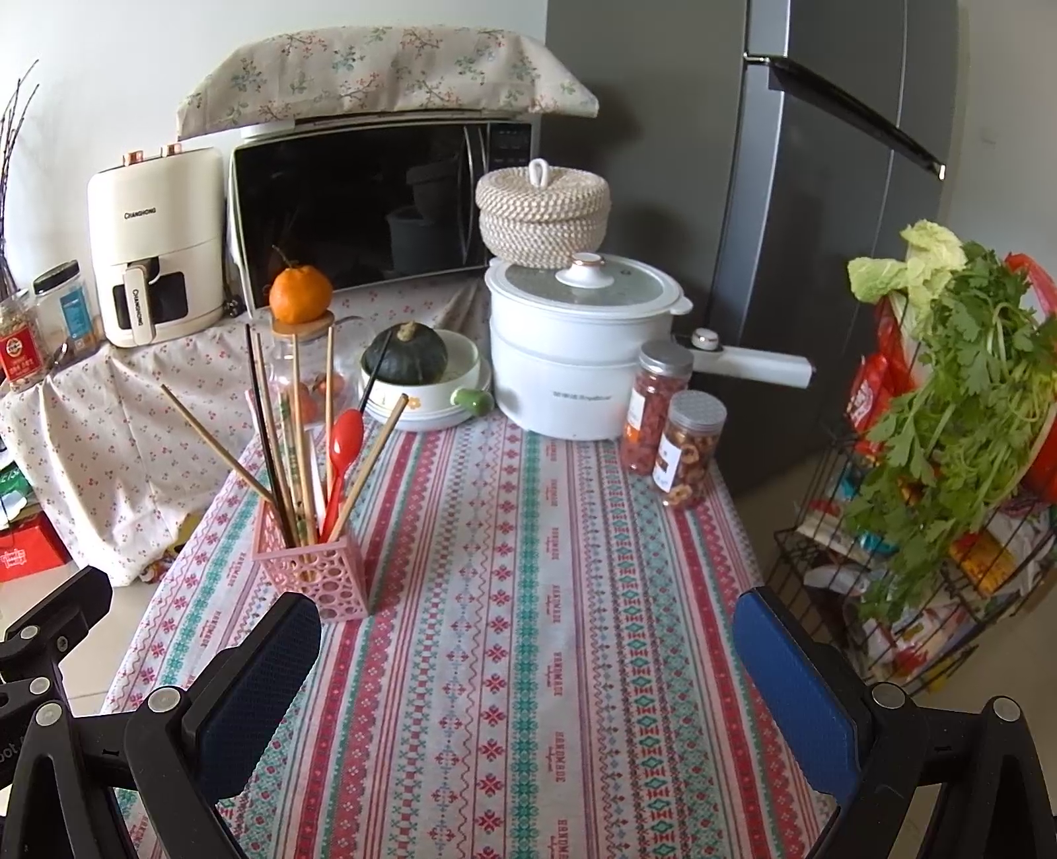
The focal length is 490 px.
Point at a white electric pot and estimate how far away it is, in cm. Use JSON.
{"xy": [570, 329], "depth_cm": 49.9}
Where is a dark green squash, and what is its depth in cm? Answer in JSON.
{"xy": [416, 356], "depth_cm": 57.1}
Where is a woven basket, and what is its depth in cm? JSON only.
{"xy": [541, 213], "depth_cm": 51.4}
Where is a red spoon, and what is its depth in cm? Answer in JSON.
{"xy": [347, 433], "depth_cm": 34.8}
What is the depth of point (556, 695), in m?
0.35
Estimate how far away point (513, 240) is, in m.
0.56
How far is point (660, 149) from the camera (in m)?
0.68
